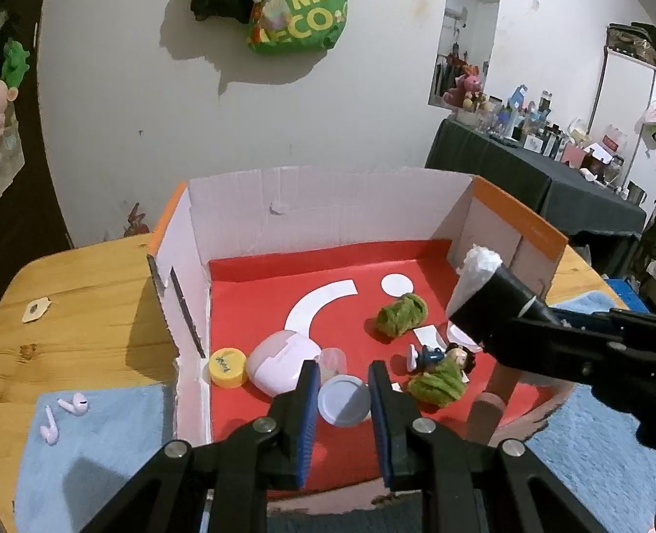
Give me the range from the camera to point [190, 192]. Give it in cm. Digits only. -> 21.8
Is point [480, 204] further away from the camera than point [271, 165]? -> no
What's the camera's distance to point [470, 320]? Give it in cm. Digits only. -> 10.6
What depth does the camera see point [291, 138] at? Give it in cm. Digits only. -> 114.7
